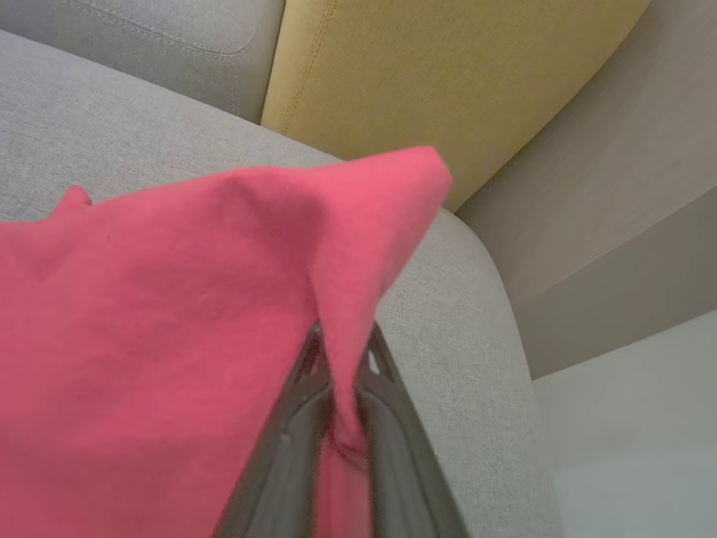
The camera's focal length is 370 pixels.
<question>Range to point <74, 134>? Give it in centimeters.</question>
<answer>24.3 centimeters.</answer>
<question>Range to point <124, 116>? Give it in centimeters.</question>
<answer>28.0 centimeters.</answer>
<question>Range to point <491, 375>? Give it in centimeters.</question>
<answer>32.0 centimeters.</answer>
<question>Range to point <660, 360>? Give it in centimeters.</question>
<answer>54.0 centimeters.</answer>
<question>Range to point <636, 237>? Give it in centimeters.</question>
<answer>36.6 centimeters.</answer>
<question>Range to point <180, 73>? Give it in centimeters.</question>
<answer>43.5 centimeters.</answer>
